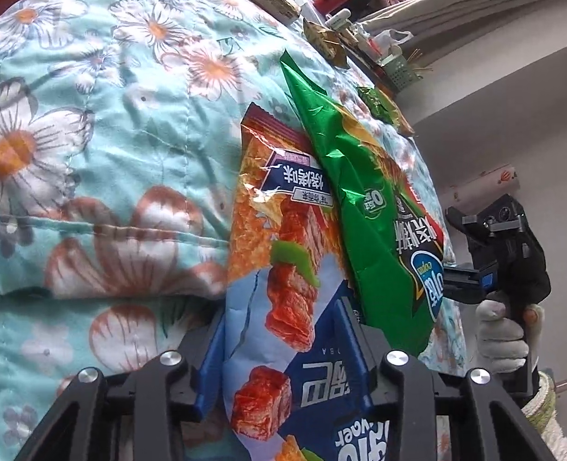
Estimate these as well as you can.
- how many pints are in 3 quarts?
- there are 6 pints in 3 quarts.
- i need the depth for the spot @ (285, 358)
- around 10.1 cm
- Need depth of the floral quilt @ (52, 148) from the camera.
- around 7.7 cm
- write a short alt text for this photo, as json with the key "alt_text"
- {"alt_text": "a black gripper over two shiny snack bags on a flowery quilted fabric"}
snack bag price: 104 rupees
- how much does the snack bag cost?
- the snack bag costs 104 rupees.
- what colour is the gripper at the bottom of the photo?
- the gripper is black.
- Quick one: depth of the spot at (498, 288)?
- around 23.3 cm
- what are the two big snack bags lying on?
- a flowery quilted fabric
